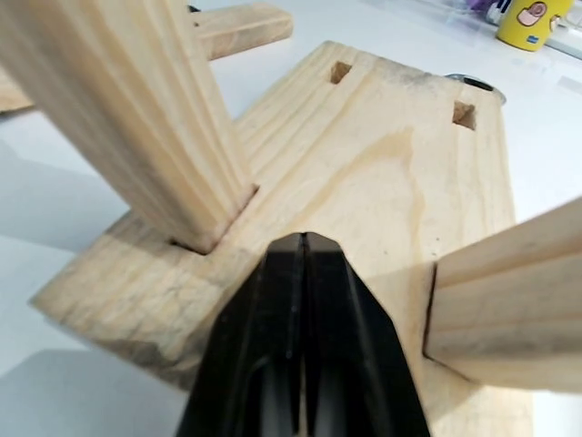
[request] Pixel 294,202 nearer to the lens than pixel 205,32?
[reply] yes
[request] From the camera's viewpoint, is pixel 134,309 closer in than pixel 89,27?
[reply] no
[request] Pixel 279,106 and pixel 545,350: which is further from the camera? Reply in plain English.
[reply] Pixel 279,106 is the farther one.
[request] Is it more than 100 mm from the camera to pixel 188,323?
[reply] no
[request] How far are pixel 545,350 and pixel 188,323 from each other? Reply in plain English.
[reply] I'd say 86 mm.
